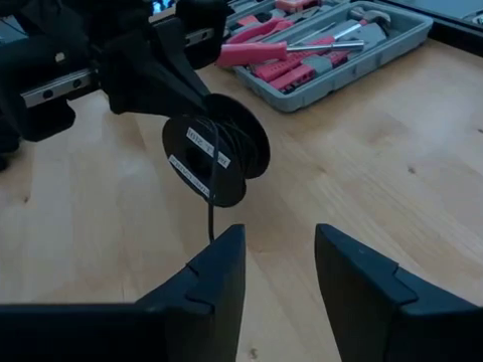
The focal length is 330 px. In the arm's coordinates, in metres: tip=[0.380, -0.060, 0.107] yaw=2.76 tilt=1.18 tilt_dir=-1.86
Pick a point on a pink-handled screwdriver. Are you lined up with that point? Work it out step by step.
Pink-handled screwdriver: pixel (252, 53)
Going straight down, the gripper lands at: (311, 353)
Offset right in the picture ≈ -0.019 m
Offset up in the picture ≈ 0.298 m
Picture right, in the arm's axes = (cos(yaw), sin(yaw)) = (cos(2.76), sin(2.76)) = (-0.928, 0.372)
Picture up, in the arm's axes = (-sin(yaw), cos(yaw)) = (-0.372, -0.928)
Move = offset right · picture right + offset up · picture up = -0.019 · (-0.928, 0.372) + 0.298 · (-0.372, -0.928) = (-0.093, -0.284) m
New position = tip + move = (0.380, -0.060) + (-0.093, -0.284) = (0.287, -0.344) m
Distance to move = √((-0.093)² + (-0.284)²) = 0.299 m
Lined up (within 0.02 m)? 0.299 ≥ 0.02, so no
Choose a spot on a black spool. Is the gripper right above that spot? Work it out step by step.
Black spool: pixel (189, 130)
Going straight down, the gripper lands at: (311, 353)
Offset right in the picture ≈ -0.053 m
Offset up in the picture ≈ 0.109 m
Picture right, in the arm's axes = (cos(yaw), sin(yaw)) = (cos(2.76), sin(2.76)) = (-0.928, 0.372)
Picture up, in the arm's axes = (-sin(yaw), cos(yaw)) = (-0.372, -0.928)
Move = offset right · picture right + offset up · picture up = -0.053 · (-0.928, 0.372) + 0.109 · (-0.372, -0.928) = (0.009, -0.121) m
New position = tip + move = (0.380, -0.060) + (0.009, -0.121) = (0.389, -0.181) m
Distance to move = √(0.009² + (-0.121)²) = 0.121 m
Lined up (within 0.02 m)? 0.121 ≥ 0.02, so no
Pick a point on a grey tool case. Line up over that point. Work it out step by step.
Grey tool case: pixel (409, 29)
Going straight down, the gripper lands at: (311, 353)
Offset right in the picture ≈ 0.159 m
Offset up in the picture ≈ 0.321 m
Picture right, in the arm's axes = (cos(yaw), sin(yaw)) = (cos(2.76), sin(2.76)) = (-0.928, 0.372)
Picture up, in the arm's axes = (-sin(yaw), cos(yaw)) = (-0.372, -0.928)
Move = offset right · picture right + offset up · picture up = 0.159 · (-0.928, 0.372) + 0.321 · (-0.372, -0.928) = (-0.267, -0.239) m
New position = tip + move = (0.380, -0.060) + (-0.267, -0.239) = (0.113, -0.299) m
Distance to move = √((-0.267)² + (-0.239)²) = 0.358 m
Already lined up (within 0.02 m)? 0.358 ≥ 0.02, so no
